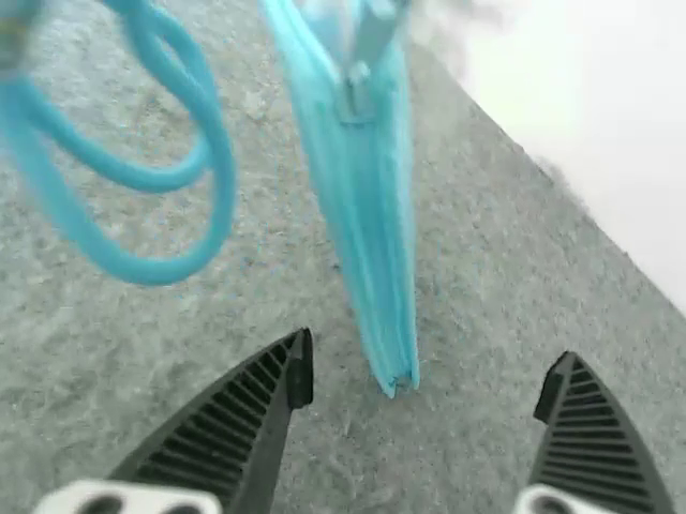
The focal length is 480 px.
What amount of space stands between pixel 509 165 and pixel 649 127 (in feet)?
0.326

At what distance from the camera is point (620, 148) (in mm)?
376

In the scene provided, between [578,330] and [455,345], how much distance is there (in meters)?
0.096

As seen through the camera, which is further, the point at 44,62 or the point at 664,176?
the point at 664,176

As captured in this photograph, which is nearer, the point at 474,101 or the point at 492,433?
the point at 492,433

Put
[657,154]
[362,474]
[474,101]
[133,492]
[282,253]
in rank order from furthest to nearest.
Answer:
[474,101], [657,154], [282,253], [362,474], [133,492]

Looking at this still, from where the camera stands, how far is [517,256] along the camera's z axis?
13.67 inches

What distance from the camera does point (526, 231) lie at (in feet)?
1.187

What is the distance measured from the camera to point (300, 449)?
0.243 m

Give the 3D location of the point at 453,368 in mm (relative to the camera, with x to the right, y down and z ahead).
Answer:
(61, 67, 289)

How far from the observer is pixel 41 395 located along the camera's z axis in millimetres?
223

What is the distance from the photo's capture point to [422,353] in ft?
0.944

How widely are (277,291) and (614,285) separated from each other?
0.252 m

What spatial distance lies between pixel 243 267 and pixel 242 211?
0.127 feet

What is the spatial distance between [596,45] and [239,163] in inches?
10.75

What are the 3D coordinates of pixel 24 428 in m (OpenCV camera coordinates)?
(-0.147, 0.077, 0.215)

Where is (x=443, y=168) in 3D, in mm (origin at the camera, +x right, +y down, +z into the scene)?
(69, -68, 369)

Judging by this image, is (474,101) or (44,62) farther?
(474,101)

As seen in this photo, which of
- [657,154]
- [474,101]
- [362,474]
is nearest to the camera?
[362,474]

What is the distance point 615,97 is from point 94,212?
1.199 ft

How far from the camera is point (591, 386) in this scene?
10.9 centimetres

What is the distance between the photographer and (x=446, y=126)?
39.3 cm

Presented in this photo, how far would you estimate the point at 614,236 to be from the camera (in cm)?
38.3
